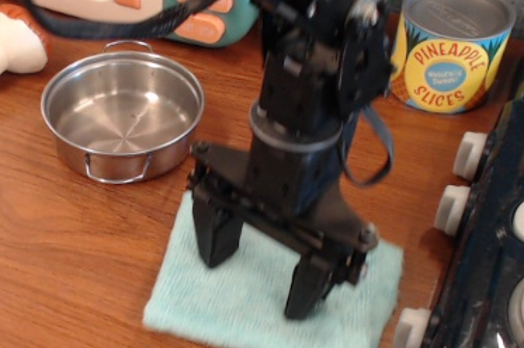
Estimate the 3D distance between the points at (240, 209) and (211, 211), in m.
0.018
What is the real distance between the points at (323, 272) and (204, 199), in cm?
6.9
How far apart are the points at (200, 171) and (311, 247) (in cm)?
6.7
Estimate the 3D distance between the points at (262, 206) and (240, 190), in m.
0.014
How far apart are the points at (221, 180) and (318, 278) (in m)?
0.073
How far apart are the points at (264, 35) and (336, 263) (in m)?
0.112
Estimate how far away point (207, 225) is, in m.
0.439
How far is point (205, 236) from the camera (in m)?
0.446
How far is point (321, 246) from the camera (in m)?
0.396
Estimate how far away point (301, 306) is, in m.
0.414
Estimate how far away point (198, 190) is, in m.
0.421
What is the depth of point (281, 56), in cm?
34.2
